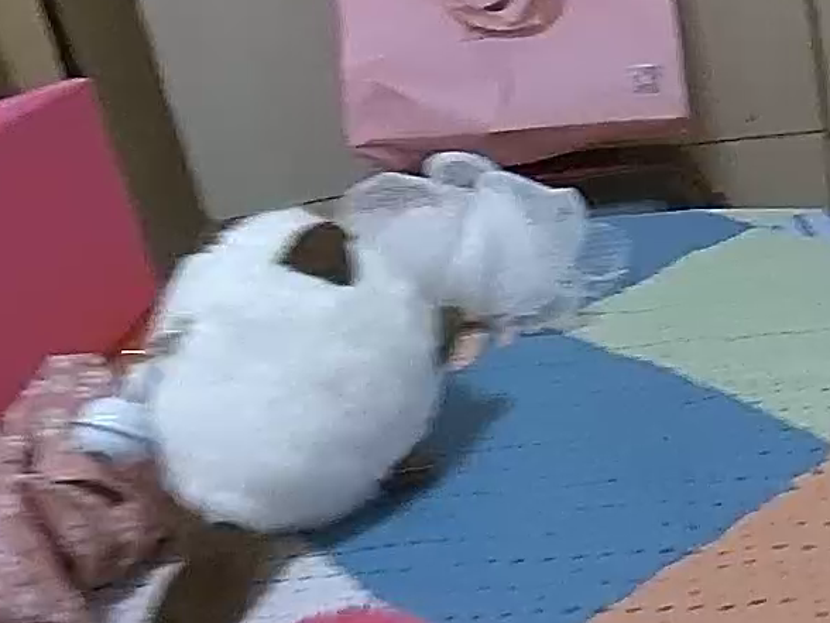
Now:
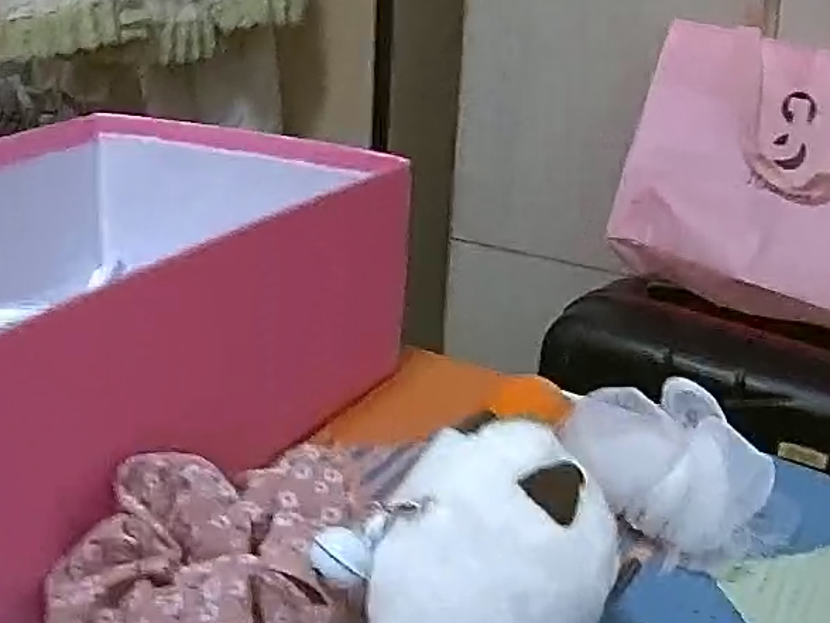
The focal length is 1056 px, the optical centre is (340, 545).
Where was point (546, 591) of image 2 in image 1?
[359, 364]
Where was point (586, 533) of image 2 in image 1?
[377, 283]
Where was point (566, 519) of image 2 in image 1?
[348, 277]
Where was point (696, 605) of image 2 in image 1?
[552, 358]
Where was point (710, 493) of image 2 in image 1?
[518, 244]
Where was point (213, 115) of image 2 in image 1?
out of view
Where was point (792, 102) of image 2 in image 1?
out of view
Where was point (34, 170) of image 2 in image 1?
out of view
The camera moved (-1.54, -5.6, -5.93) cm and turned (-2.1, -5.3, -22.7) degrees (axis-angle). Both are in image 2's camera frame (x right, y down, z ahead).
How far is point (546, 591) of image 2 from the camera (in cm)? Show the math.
Same point in image 1: (359, 364)
Lens distortion: small
Corrected for the turn = (359, 364) rotated by (2.1, 5.3, 22.7) degrees = (532, 364)
Disparity in y = 364 - 591 = -227 px
Pixels from centre = 364 - 545 = -181 px
Depth = (focal length * move down - pixels from centre * move ahead) / disparity = (1056 * (-5.6) - (-181) * (-5.93)) / (-227) = (-5913.6 - 1073.33) / (-227) = -6986.93 / (-227) = 30.8 cm
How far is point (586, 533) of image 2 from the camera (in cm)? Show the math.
Same point in image 1: (377, 283)
Lens distortion: small
Corrected for the turn = (377, 283) rotated by (2.1, 5.3, 22.7) degrees = (582, 294)
Disparity in y = 294 - 533 = -239 px
Pixels from centre = 294 - 545 = -251 px
Depth = (focal length * move down - pixels from centre * move ahead) / disparity = (1056 * (-5.6) - (-251) * (-5.93)) / (-239) = (-5913.6 - 1488.43) / (-239) = -7402.03 / (-239) = 31.0 cm
